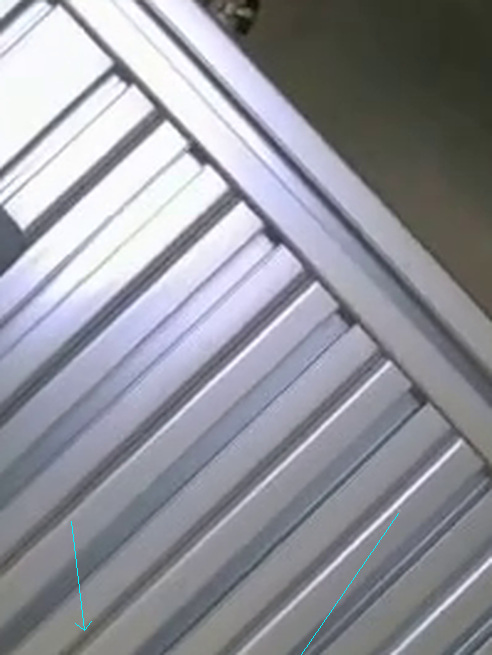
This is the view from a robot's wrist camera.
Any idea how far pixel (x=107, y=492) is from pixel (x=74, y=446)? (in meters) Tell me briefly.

Approximately 0.021 metres.

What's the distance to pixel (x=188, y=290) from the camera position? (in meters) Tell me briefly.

It's roughly 0.353 metres from the lens.

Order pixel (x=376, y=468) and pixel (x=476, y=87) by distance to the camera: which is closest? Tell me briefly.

Going with pixel (x=376, y=468).

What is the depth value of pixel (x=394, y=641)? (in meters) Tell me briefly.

0.378 metres.

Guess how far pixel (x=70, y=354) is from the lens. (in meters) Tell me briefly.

Around 0.346 metres.

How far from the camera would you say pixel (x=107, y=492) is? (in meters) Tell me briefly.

Approximately 0.351 metres.

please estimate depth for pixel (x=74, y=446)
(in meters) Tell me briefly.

Depth: 0.348 metres.

